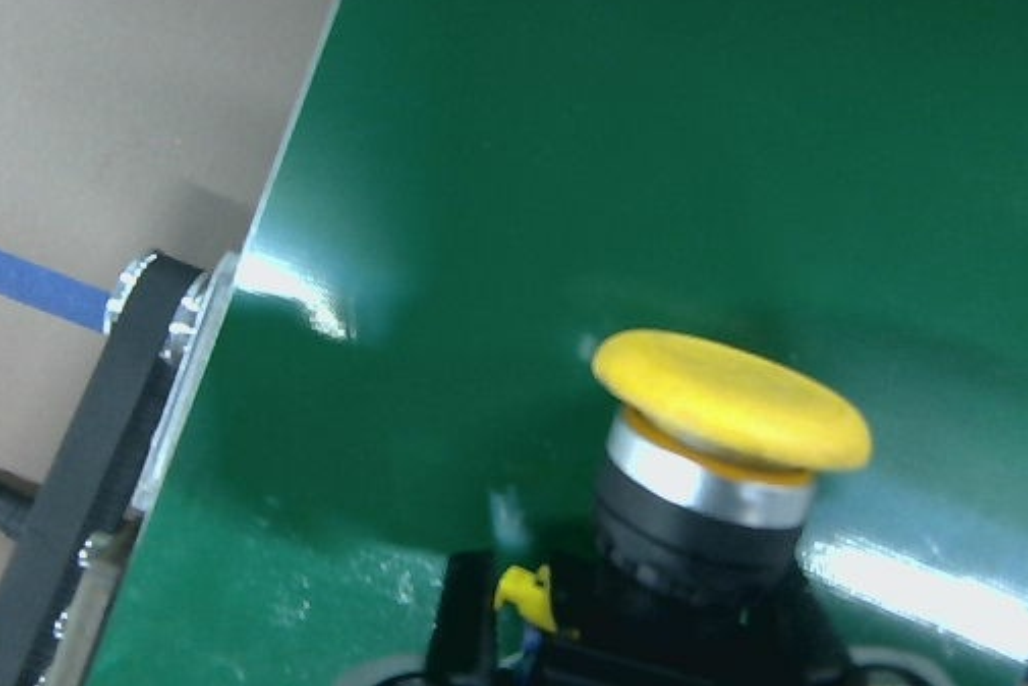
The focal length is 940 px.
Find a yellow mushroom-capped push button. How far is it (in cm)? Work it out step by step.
Location: (731, 406)
Edge pixels: (595, 360), (870, 451)
Apparent size = √((870 − 595)² + (451 − 360)²) = 290 px
Physical size ≈ 3.9 cm
Depth = focal length × physical size ÷ apparent size = 940 × 3.9 ÷ 290 = 12.6 cm
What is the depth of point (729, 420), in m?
0.119
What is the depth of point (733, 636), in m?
0.124
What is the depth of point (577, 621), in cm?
13.2
